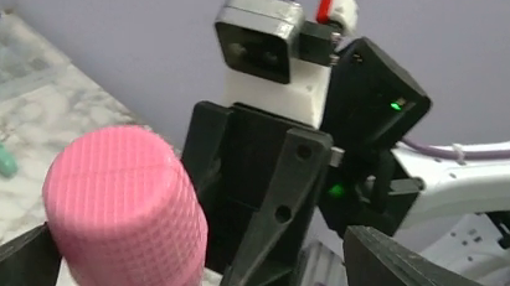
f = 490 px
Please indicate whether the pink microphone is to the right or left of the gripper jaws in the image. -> Left.
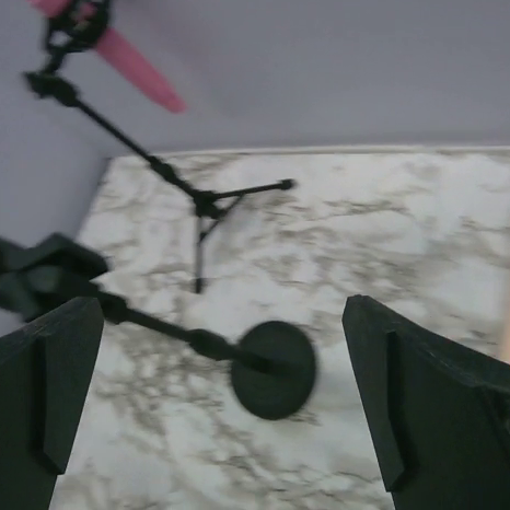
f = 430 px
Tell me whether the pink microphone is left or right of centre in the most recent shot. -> Left.
